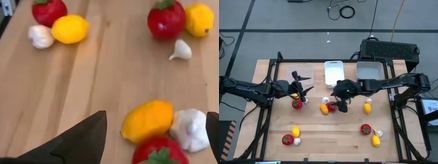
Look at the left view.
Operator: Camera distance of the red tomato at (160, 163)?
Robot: The camera is 8 inches from the red tomato at (160, 163).
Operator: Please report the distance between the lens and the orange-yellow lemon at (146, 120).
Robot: It's 9 inches away.
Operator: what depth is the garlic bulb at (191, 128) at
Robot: Around 8 inches.
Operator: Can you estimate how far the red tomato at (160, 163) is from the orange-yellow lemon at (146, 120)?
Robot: About 2 inches apart.
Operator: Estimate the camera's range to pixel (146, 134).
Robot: Maybe 9 inches.
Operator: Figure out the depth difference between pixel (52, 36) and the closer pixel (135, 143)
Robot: I'd say 5 inches.
